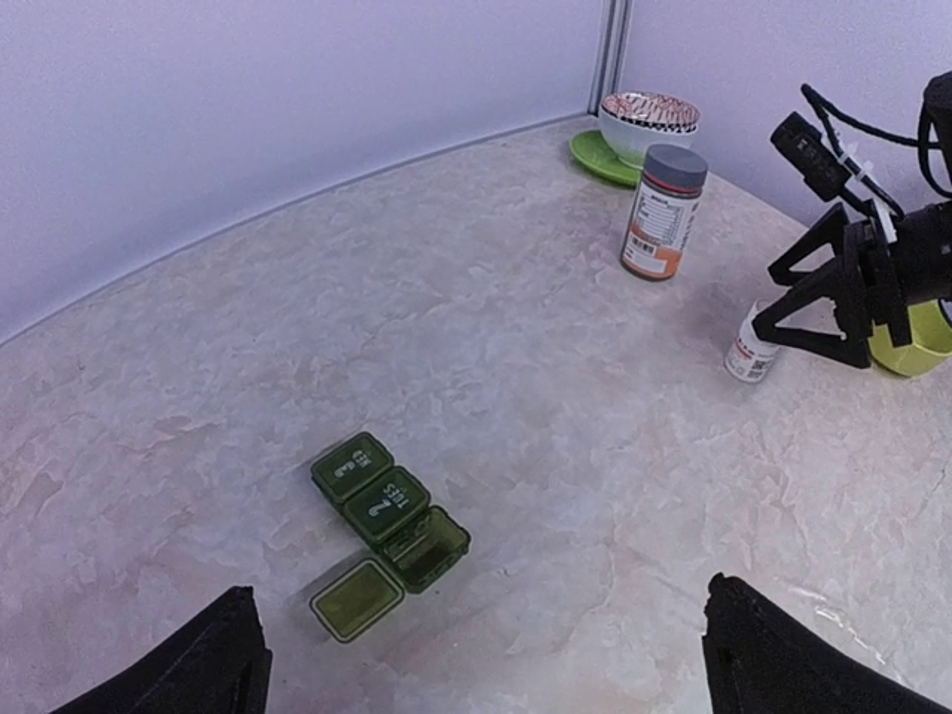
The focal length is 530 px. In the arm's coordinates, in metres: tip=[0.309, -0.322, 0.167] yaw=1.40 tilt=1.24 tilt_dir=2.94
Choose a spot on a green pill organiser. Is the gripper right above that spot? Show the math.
Green pill organiser: at (414, 539)
Going straight down, the gripper lands at: (461, 710)
Gap right in the picture ~ -0.023 m
Gap up in the picture ~ 0.082 m
Picture right, in the arm's axes = (cos(yaw), sin(yaw)) = (cos(1.40), sin(1.40)) = (0.170, 0.985)
Picture up, in the arm's axes = (-sin(yaw), cos(yaw)) = (-0.985, 0.170)
Move = gap right * picture right + gap up * picture up = -0.023 * (0.170, 0.985) + 0.082 * (-0.985, 0.170) = (-0.085, -0.009) m
New position = tip + move = (0.309, -0.322) + (-0.085, -0.009) = (0.224, -0.331) m
Length of the move = sqrt((-0.085)**2 + (-0.009)**2) = 0.085 m
Lined up (within 0.02 m)? 0.085 >= 0.02, so no
